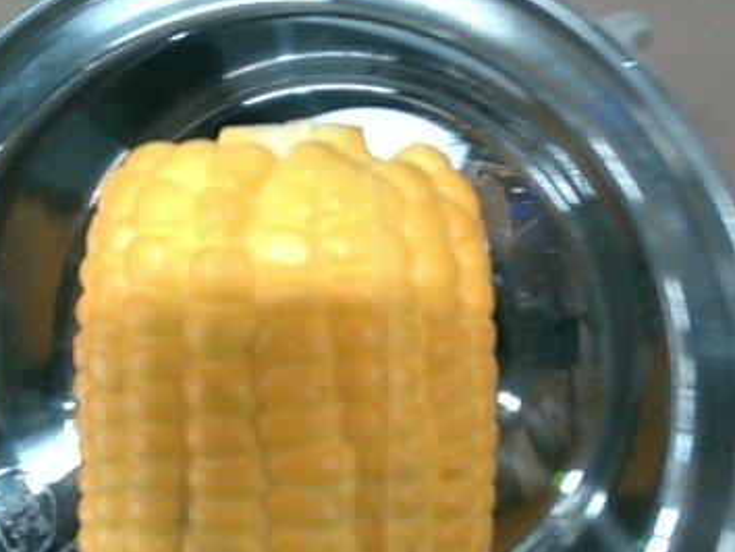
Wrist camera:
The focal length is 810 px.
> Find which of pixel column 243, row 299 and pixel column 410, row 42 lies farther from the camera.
pixel column 410, row 42
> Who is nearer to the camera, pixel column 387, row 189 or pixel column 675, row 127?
pixel column 387, row 189
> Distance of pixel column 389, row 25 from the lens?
approx. 0.210 m
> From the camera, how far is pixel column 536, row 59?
approx. 0.200 m
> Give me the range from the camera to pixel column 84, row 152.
approx. 0.236 m
